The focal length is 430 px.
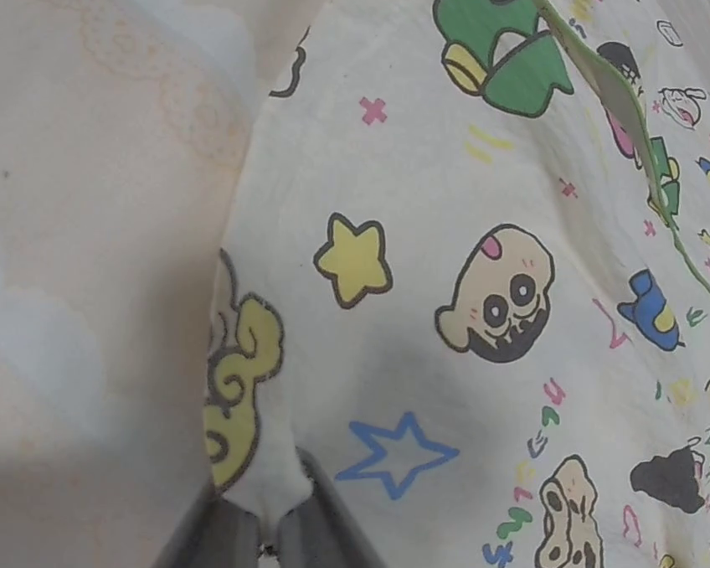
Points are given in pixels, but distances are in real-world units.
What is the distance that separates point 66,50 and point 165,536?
10.8 centimetres

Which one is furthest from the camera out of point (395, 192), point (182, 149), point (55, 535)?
point (395, 192)

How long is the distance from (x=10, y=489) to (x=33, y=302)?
0.120 feet

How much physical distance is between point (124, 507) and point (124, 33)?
10.5 centimetres

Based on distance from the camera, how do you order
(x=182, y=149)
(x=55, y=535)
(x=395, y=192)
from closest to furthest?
(x=55, y=535) < (x=182, y=149) < (x=395, y=192)

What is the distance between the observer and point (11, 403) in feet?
0.208

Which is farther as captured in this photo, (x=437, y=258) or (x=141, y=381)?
(x=437, y=258)

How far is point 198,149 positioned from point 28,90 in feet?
0.135

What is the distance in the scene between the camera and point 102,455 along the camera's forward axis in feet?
0.230

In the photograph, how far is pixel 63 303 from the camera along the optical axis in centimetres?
7.0

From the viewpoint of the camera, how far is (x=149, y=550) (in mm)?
72

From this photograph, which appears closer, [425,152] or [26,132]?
[26,132]

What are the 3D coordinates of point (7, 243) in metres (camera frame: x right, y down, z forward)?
(-0.066, -0.006, 0.066)

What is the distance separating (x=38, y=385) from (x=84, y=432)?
1.2 centimetres

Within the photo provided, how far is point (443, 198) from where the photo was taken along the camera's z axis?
4.66 inches

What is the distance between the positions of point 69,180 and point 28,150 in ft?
0.037

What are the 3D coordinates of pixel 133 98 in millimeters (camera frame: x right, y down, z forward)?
(-49, -42, 83)

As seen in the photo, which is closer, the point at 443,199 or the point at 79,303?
the point at 79,303

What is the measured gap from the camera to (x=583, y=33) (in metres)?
0.167

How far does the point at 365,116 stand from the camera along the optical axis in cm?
10.9

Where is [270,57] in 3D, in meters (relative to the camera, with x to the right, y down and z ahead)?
(-0.021, -0.060, 0.103)

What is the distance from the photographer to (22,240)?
6.8cm

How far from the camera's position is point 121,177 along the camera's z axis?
0.080m
